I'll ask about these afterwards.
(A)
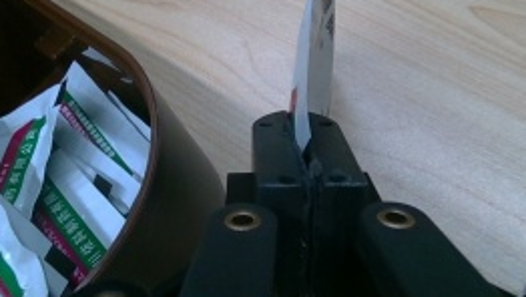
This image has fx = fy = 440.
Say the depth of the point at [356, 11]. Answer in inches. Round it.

7 inches

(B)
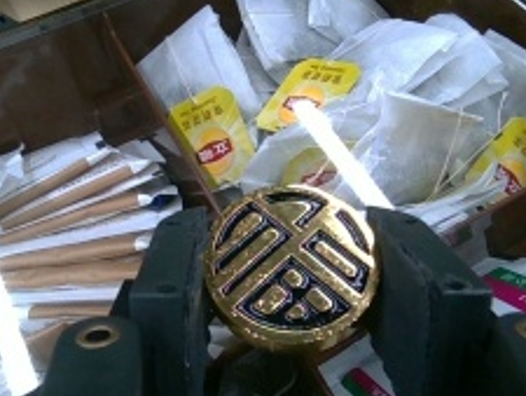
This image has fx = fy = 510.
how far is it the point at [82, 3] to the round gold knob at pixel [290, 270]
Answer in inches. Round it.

5 inches

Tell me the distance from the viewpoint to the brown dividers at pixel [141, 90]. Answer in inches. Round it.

7 inches

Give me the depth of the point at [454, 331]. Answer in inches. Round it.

3 inches

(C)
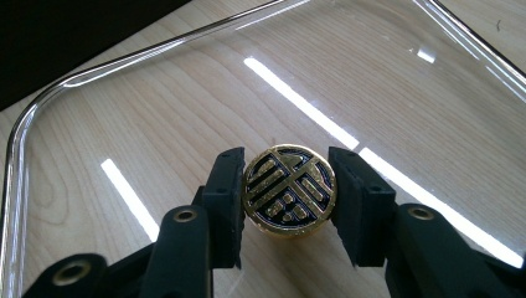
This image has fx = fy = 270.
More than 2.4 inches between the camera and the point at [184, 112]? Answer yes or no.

Yes

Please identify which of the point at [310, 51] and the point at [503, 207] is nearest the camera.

The point at [503, 207]

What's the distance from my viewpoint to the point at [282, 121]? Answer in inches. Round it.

6 inches

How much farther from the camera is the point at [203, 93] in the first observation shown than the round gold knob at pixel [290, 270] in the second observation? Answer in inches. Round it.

4 inches

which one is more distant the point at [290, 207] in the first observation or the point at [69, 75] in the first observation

The point at [69, 75] in the first observation

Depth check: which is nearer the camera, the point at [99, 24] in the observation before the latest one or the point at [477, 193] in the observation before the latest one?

The point at [477, 193] in the observation before the latest one

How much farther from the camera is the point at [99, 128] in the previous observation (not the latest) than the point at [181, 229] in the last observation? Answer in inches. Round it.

5 inches

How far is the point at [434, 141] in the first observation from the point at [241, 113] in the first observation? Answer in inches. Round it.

3 inches

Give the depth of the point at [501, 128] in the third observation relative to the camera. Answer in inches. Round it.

5 inches

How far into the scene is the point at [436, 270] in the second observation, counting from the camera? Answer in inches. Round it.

3 inches

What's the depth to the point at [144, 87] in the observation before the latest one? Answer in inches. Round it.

7 inches

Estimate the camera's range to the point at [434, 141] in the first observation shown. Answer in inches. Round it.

6 inches

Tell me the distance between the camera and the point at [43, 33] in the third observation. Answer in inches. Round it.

6 inches

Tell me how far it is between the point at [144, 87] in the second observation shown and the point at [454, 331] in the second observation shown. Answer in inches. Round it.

5 inches

